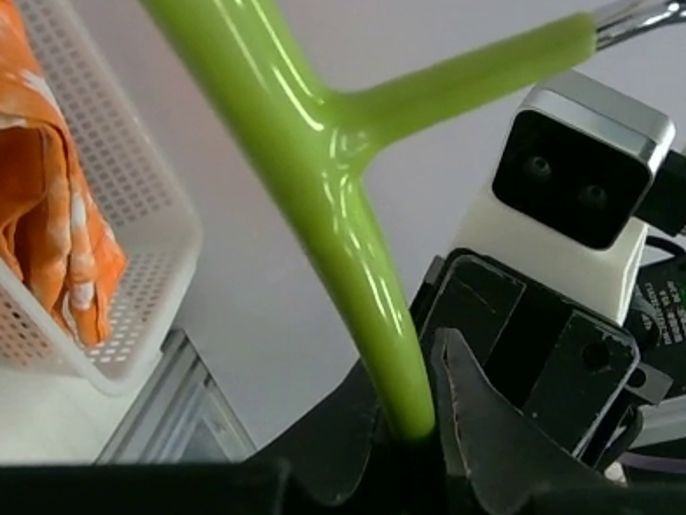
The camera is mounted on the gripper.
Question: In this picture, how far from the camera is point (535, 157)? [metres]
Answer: 0.193 metres

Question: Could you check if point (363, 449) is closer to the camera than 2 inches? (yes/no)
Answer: no

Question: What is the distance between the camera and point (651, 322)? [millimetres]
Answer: 252 millimetres

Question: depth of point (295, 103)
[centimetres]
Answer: 7.0 centimetres

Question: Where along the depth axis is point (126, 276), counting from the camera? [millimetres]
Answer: 705 millimetres

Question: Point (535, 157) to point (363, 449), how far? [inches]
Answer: 5.2 inches

